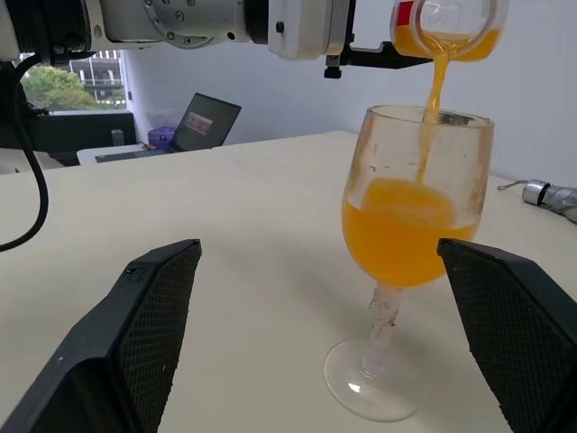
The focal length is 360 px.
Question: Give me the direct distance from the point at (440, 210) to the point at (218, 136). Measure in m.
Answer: 0.950 m

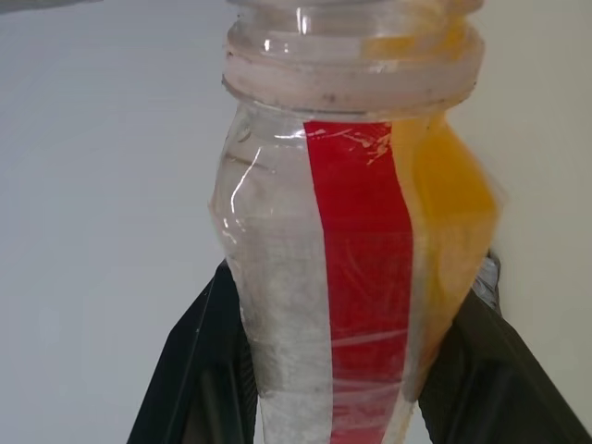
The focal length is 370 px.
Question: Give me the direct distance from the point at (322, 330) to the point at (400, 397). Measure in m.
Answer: 0.024 m

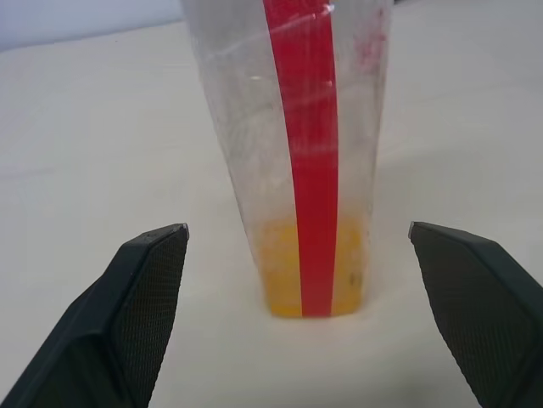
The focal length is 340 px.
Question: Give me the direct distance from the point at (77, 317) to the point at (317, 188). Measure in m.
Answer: 0.067 m

